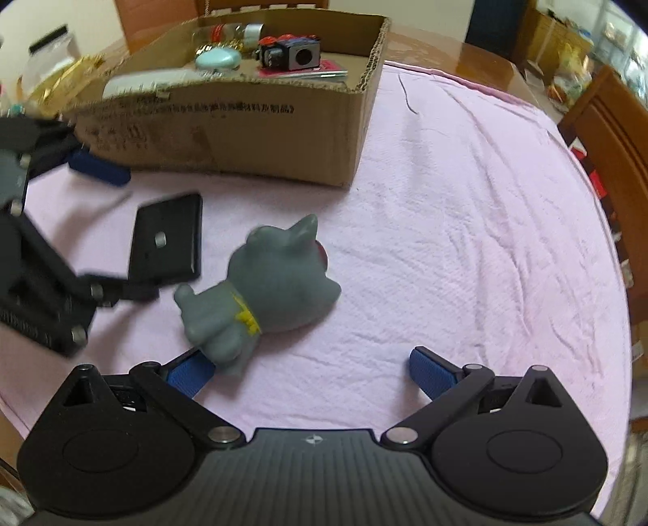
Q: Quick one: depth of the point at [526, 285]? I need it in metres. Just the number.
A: 0.162
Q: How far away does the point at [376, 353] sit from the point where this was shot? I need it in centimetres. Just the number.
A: 14.9
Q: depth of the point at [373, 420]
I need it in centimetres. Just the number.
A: 13.4
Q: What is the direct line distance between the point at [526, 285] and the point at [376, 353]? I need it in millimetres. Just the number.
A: 113
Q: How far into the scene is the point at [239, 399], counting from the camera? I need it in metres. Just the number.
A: 0.138
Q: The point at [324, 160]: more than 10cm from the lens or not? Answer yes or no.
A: yes
